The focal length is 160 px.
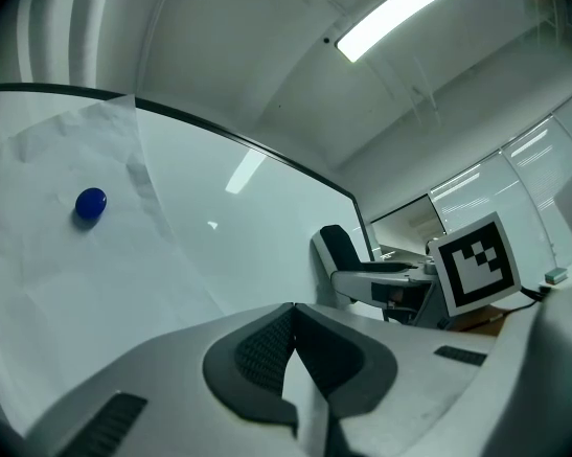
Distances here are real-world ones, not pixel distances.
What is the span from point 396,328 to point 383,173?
2.68 metres

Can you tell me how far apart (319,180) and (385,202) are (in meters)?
2.27

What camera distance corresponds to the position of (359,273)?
0.17m

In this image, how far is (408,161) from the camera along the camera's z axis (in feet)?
5.90

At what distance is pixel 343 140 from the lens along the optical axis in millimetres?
2192

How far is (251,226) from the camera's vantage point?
18.5 cm

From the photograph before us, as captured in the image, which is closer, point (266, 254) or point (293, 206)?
point (266, 254)

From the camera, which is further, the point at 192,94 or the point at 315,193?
the point at 192,94

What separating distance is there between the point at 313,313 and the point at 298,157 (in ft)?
7.65

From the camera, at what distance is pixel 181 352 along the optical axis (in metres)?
0.05

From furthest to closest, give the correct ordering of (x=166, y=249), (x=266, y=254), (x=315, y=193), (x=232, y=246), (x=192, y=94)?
(x=192, y=94), (x=315, y=193), (x=266, y=254), (x=232, y=246), (x=166, y=249)

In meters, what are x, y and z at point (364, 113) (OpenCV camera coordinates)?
(1.076, -1.612, 1.759)

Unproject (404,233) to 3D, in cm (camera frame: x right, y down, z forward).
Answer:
(197.7, 9.3, 225.9)

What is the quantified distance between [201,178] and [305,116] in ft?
7.26

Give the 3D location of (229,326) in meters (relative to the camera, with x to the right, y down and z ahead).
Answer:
(-0.030, 0.051, 0.073)

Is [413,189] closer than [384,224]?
Yes

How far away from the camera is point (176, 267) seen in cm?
11.8

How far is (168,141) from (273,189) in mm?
155

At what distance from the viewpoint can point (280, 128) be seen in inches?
76.89

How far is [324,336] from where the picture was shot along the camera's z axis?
2.91 inches

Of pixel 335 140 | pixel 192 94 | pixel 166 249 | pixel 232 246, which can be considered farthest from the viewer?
pixel 335 140

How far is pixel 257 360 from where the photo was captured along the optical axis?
66 mm

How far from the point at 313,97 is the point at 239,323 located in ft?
7.41
